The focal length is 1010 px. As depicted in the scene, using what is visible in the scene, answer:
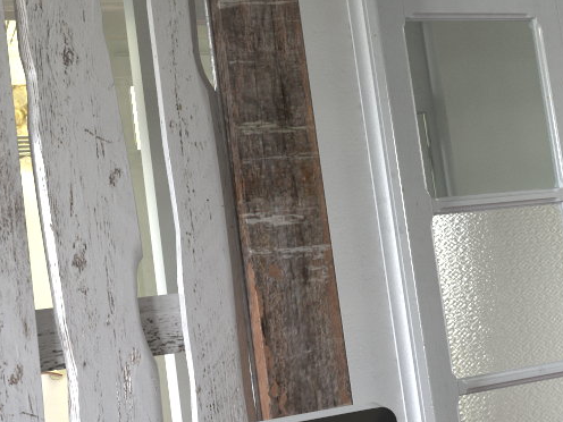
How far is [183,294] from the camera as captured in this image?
2041 millimetres

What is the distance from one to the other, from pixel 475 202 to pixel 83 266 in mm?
900

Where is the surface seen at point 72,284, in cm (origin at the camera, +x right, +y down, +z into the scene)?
(-40, 14, 197)

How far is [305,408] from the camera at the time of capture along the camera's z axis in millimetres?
2042

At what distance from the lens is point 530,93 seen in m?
2.42

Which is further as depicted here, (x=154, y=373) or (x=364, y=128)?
(x=364, y=128)

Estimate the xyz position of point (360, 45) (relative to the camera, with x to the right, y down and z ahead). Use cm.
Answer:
(17, -36, 220)

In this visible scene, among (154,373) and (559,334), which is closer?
(154,373)

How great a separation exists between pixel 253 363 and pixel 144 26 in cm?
184

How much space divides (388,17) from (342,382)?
33.1 inches

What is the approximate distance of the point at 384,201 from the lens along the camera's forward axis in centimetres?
216

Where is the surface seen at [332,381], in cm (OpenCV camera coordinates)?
(10, 35, 207)

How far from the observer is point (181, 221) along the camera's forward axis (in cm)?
206

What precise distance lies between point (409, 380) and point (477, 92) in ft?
2.36

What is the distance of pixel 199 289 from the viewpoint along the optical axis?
2.05 meters

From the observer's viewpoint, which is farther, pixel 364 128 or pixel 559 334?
pixel 559 334

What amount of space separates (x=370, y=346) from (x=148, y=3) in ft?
2.80

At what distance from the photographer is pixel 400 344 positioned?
6.98ft

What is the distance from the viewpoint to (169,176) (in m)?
2.07

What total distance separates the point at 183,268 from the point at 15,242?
1.07ft

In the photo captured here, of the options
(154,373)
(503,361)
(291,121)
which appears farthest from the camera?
(503,361)

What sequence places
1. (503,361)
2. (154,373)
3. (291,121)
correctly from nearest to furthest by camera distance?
(154,373) < (291,121) < (503,361)

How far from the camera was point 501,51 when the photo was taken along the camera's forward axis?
95.0 inches
